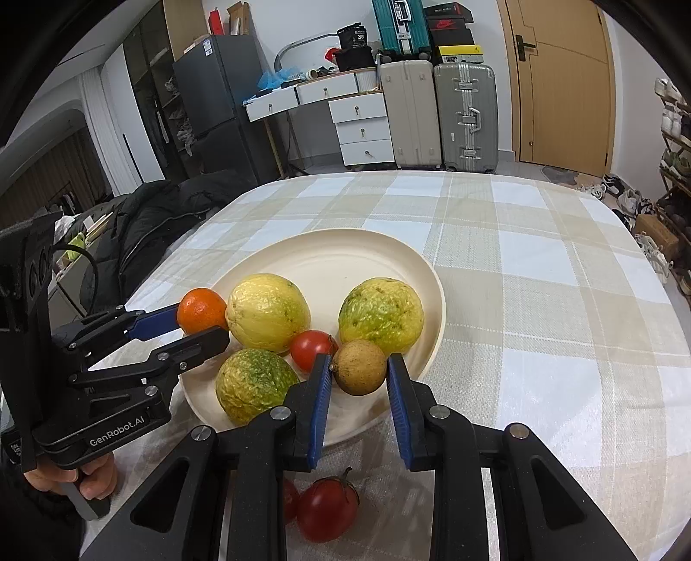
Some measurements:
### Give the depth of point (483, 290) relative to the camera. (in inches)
The camera sees point (483, 290) at a depth of 6.6 inches.

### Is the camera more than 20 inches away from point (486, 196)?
Nope.

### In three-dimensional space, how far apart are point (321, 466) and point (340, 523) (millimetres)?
The Euclidean distance from point (321, 466) to point (340, 523) measures 35 millimetres.

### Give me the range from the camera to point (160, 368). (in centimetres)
From the viewpoint of this photo, point (160, 368) is 10.0 centimetres away.

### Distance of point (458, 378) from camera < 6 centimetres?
Nope.

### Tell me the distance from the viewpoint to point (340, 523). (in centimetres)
Point (340, 523) has a depth from the camera of 7.6 centimetres.

